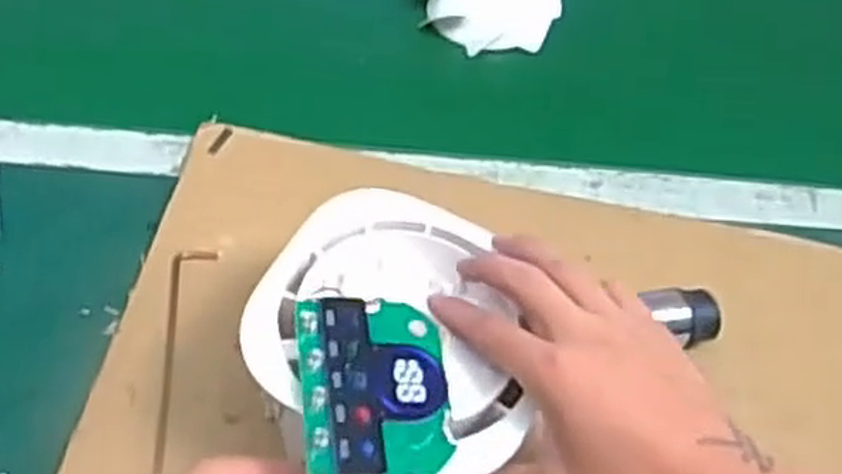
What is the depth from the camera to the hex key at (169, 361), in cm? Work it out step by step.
Edge pixels: (209, 249), (153, 471)
True span across the line of sight ≈ 12.9 cm
Span in pixels = √((209 − 153)² + (471 − 249)²) = 229 px
Focal length ≈ 980 px
Distance = focal length × true span ÷ span in pixels = 980 × 12.9 ÷ 229 = 55.2 cm
